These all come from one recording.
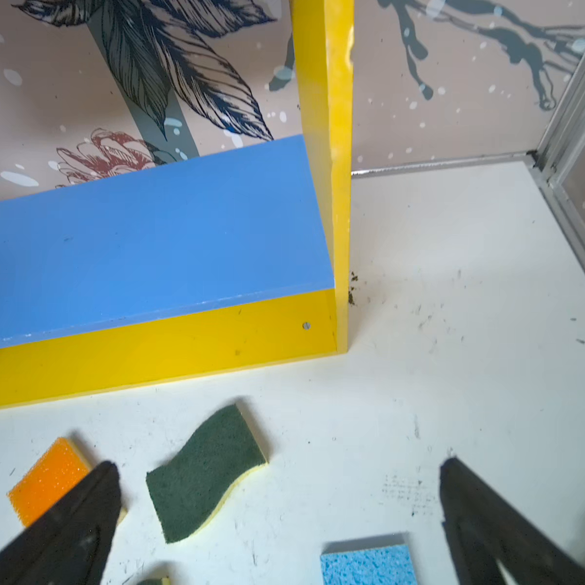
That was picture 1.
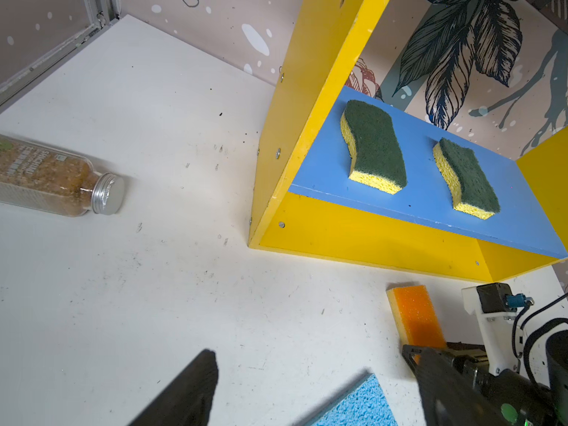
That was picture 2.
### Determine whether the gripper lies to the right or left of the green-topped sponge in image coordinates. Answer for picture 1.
right

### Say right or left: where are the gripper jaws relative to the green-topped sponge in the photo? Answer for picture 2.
left

